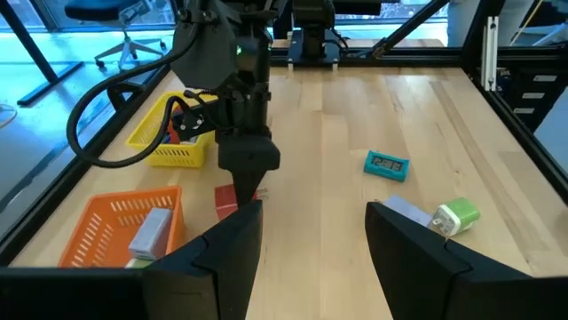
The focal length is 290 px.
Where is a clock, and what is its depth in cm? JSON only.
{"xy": [385, 165], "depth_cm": 43.3}
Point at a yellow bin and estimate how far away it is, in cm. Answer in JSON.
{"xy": [172, 155], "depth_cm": 43.8}
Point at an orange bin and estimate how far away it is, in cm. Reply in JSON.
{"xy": [115, 212], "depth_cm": 36.7}
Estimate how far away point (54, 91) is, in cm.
247.0
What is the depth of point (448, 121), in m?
0.527
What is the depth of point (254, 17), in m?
0.275
